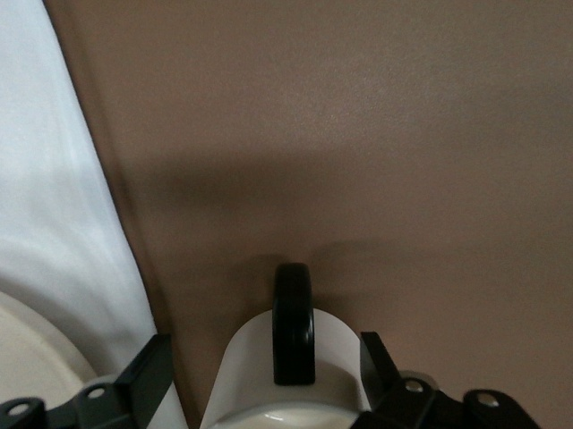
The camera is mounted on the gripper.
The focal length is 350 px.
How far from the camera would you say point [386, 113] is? Somewhere near 181 mm.
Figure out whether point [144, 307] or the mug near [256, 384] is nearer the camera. The mug near [256, 384].
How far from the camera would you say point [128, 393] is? It's roughly 113 mm from the lens.
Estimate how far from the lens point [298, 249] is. About 196 mm.
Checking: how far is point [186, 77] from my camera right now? About 179 mm from the camera.
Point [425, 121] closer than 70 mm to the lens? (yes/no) No.
